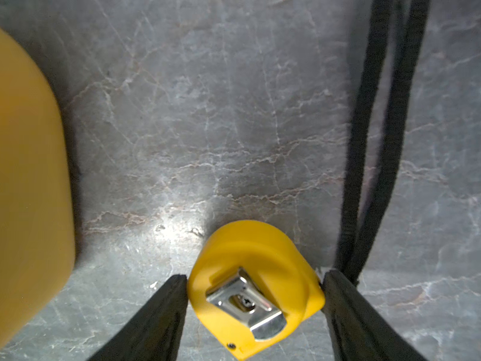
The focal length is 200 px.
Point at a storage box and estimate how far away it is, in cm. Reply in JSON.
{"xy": [17, 156], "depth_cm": 7.8}
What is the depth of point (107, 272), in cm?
12.6
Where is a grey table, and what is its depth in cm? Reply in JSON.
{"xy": [220, 124], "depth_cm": 9.2}
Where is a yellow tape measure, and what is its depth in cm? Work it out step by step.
Pixel: (251, 290)
Edge pixels: (210, 236), (289, 334)
Size in the image = √((289 - 210)² + (334 - 236)²) = 126 px
Actual size ≈ 5.3 cm
Distance = focal length × actual size / size in the image = 200 × 5.3 / 126 = 8.4 cm
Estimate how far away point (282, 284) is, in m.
0.08
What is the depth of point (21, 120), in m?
0.08
